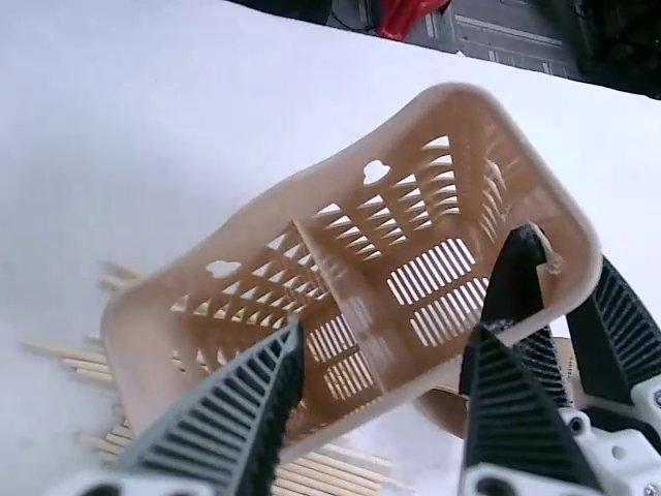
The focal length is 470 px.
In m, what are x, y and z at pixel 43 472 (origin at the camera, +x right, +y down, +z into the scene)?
(-0.176, 0.136, 0.286)

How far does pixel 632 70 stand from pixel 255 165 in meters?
1.768

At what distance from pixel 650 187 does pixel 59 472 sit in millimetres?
596

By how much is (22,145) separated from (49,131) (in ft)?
0.069

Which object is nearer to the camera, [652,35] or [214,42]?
[214,42]

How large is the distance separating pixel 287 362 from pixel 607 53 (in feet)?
6.523

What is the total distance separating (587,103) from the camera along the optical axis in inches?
20.42

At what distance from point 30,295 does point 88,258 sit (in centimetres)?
4.2

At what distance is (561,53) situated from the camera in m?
1.736

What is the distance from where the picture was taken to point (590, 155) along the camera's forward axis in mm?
497

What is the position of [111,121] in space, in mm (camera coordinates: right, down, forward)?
(-172, -101, 368)

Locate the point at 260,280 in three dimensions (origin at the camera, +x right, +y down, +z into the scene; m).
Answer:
(-0.034, 0.015, 0.227)

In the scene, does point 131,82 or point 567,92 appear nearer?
point 131,82

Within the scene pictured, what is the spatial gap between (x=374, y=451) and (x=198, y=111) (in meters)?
0.303

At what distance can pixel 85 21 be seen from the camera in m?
0.387

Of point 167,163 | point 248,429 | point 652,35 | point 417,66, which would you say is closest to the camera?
point 248,429

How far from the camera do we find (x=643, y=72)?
1.610 metres

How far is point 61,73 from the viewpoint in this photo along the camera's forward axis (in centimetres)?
36.9

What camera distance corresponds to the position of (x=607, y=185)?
492 mm

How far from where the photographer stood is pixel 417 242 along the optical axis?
280mm

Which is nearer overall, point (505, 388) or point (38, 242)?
point (505, 388)

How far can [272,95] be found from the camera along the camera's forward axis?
41.3 cm

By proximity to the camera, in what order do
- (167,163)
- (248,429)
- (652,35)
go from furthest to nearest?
(652,35)
(167,163)
(248,429)
